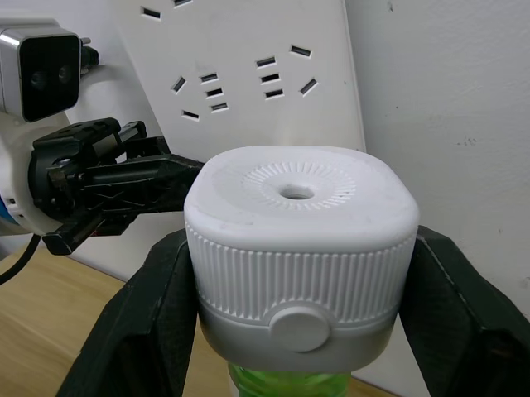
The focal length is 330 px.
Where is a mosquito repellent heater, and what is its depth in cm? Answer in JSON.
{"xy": [300, 248], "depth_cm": 6.4}
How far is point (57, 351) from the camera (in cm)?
40.0
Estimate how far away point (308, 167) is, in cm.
10.0
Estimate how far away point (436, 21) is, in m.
0.15
